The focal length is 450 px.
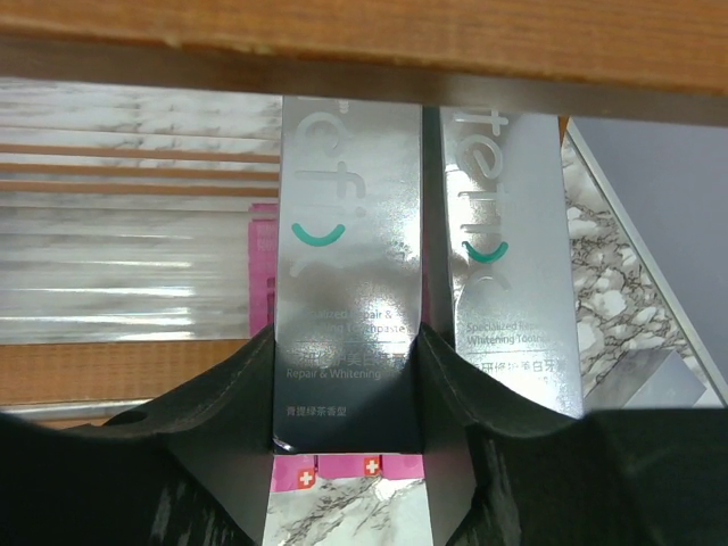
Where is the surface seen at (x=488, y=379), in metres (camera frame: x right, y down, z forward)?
(0.026, 0.022, 0.095)

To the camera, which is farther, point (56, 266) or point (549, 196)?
point (56, 266)

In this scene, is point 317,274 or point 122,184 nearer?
point 317,274

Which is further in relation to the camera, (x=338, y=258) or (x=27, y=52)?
(x=338, y=258)

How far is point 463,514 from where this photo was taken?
0.071 metres

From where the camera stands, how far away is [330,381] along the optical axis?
124mm

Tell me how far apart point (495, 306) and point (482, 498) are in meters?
0.081

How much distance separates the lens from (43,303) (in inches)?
11.47

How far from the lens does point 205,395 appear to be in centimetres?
8.8

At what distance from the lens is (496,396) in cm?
8.5

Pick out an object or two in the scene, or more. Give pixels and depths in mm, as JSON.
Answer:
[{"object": "shelf rail", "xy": [364, 57], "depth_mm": 40}, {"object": "silver carton", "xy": [347, 307], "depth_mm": 128}]

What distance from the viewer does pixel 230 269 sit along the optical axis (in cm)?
31.4

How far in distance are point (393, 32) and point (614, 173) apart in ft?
1.381

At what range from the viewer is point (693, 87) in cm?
4.5

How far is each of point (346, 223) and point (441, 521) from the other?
80 mm

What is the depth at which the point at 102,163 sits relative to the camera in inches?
12.29

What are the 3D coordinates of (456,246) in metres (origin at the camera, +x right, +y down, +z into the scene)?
(0.027, -0.009, 0.135)
